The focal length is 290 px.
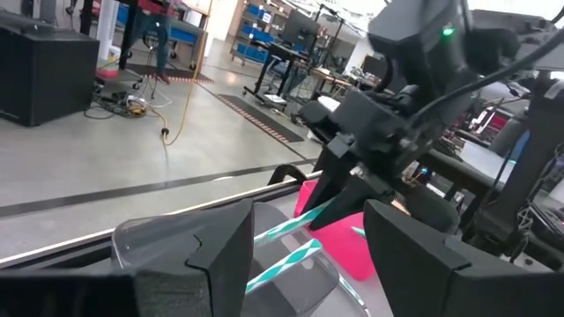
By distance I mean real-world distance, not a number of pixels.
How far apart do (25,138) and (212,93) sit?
2.606 metres

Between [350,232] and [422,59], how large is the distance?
0.288 m

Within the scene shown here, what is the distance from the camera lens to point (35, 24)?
72.98 inches

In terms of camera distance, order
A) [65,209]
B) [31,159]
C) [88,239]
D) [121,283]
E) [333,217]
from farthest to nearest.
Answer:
[31,159] > [65,209] > [88,239] > [333,217] > [121,283]

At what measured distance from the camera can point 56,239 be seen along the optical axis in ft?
4.047

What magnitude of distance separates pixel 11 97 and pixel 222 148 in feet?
4.859

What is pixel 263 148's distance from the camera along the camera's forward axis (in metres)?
3.100

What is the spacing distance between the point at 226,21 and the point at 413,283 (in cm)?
580.0

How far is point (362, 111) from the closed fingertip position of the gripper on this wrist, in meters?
0.137

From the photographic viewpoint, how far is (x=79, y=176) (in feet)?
5.319

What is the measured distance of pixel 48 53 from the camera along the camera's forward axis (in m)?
1.718

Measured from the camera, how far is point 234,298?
77 mm

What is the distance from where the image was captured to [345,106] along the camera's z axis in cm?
23.2

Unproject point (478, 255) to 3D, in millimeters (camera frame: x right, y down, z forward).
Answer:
(44, 21, 64)

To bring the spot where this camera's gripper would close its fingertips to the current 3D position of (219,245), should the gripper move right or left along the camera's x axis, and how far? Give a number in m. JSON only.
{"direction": "left", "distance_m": 0.025}

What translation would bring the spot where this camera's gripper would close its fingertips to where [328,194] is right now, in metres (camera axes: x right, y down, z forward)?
(0.034, 0.014, 0.178)

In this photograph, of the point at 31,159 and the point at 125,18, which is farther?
the point at 125,18

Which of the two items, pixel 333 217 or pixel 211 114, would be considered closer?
pixel 333 217

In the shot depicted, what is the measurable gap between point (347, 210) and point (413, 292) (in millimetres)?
197

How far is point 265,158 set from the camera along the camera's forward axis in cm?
288.4

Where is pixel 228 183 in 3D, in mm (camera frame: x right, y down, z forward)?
(-432, 173, 2212)

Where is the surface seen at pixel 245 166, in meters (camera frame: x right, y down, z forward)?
(-0.349, 0.051, 2.557)

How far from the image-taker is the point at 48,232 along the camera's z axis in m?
1.247

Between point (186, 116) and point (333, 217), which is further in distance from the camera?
point (186, 116)

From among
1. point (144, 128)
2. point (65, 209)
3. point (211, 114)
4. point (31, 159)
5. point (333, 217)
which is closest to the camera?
point (333, 217)

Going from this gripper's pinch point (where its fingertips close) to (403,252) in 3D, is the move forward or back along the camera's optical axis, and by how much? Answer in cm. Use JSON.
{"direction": "back", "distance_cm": 3.3}

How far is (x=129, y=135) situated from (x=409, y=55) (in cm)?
241.8
